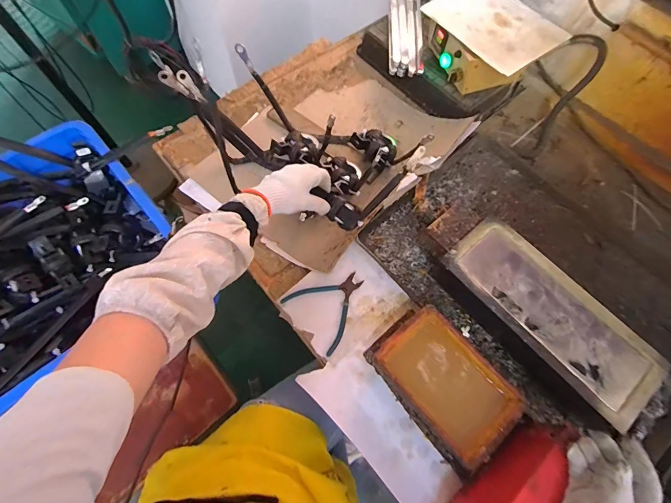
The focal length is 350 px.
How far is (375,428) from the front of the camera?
1.799ft

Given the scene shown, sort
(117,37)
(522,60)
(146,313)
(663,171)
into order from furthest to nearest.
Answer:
(117,37), (663,171), (522,60), (146,313)

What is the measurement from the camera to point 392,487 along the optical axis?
0.511 meters

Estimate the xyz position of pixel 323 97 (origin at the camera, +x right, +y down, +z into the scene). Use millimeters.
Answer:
(-29, -381, 861)

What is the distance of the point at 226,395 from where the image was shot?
0.673 meters

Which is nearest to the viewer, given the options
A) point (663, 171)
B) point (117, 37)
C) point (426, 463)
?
point (426, 463)

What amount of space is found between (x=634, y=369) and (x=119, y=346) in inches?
26.53

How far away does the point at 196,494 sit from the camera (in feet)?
1.559

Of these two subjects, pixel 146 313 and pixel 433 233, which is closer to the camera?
pixel 146 313

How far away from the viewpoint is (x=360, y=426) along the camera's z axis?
55.0cm

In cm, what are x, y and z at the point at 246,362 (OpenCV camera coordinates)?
(-36.9, 46.2, 144.3)

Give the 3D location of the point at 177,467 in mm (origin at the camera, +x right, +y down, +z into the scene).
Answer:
(-246, 336, 542)

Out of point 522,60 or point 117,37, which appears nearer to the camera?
point 522,60

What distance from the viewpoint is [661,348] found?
2.045ft

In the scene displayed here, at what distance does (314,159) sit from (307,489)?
58.7cm

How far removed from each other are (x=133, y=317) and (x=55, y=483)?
151 mm

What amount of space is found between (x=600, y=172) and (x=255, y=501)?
3.041 ft

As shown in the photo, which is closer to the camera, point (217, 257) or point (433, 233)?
point (217, 257)

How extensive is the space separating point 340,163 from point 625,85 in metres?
0.626

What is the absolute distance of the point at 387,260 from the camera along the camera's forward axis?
0.662 m

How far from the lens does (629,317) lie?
0.633m

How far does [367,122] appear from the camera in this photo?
0.840 metres

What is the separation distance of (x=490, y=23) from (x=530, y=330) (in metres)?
0.647
